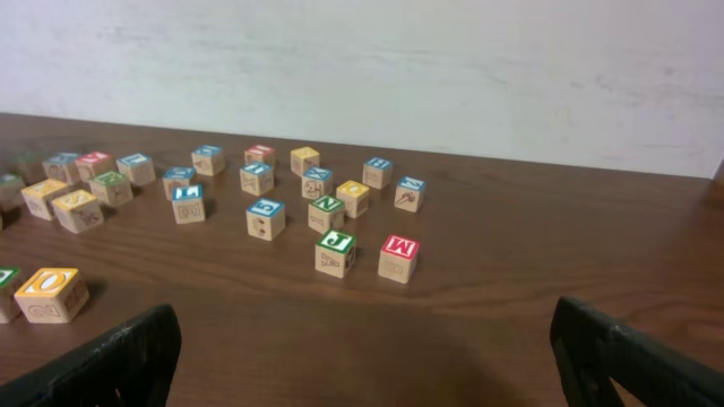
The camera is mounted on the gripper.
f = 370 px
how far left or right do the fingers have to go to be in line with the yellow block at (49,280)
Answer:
Left 9.4 inches
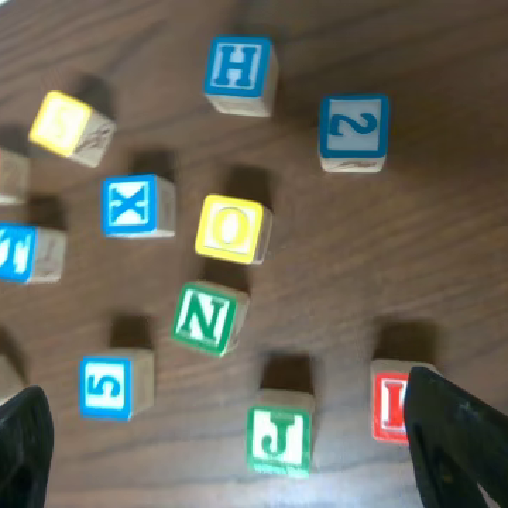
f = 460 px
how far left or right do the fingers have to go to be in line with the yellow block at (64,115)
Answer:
Left 3.4 inches
